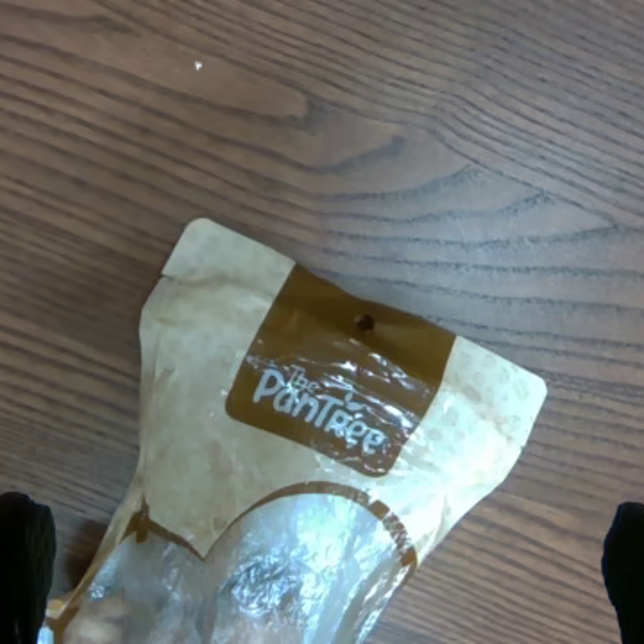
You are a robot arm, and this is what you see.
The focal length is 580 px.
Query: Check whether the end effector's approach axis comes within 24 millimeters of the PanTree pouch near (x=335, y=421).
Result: no
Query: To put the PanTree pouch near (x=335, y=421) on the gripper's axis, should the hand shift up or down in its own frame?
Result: Go down.
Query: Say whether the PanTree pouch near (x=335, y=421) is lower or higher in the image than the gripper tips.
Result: In the image, the PanTree pouch near (x=335, y=421) appears higher than the gripper tips.
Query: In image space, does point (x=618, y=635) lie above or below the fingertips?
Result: Point (x=618, y=635) appears below the fingertips in the picture.
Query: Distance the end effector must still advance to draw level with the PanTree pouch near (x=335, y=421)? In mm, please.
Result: 108 millimeters or so.
